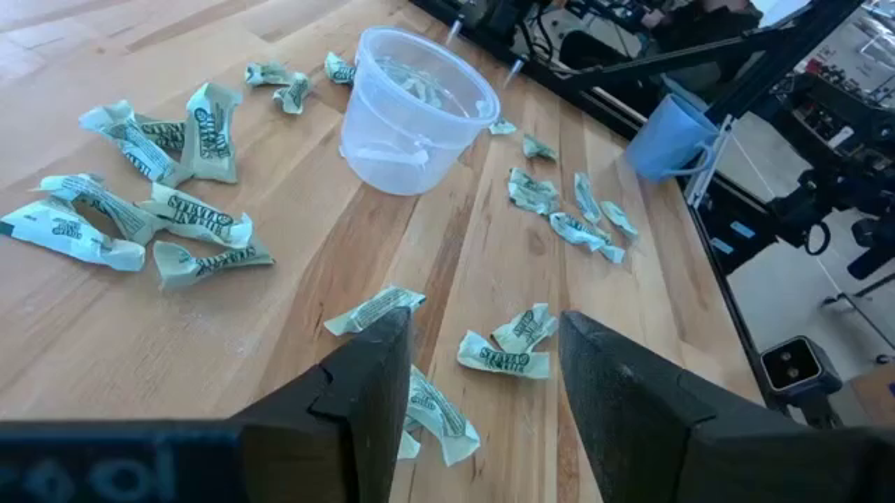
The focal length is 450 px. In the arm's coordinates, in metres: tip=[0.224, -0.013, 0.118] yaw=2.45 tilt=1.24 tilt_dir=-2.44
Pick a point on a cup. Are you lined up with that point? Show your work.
Cup: at (410, 108)
Going straight down, the gripper lands: below the image
Gap right in the image: about -0.018 m
Gap up in the image: about 0.198 m
Image right, in the arm's axes = (cos(yaw), sin(yaw)) = (cos(2.45), sin(2.45)) = (-0.770, 0.638)
Image up, in the arm's axes = (-sin(yaw), cos(yaw)) = (-0.638, -0.770)
Move = gap right * image right + gap up * image up = -0.018 * (-0.770, 0.638) + 0.198 * (-0.638, -0.770) = (-0.112, -0.164) m
Goal = tip + move = (0.224, -0.013) + (-0.112, -0.164) = (0.112, -0.177) m
Distance to move = sqrt((-0.112)^2 + (-0.164)^2) = 0.199 m
Lined up (within 0.02 m)? 0.199 >= 0.02, so no
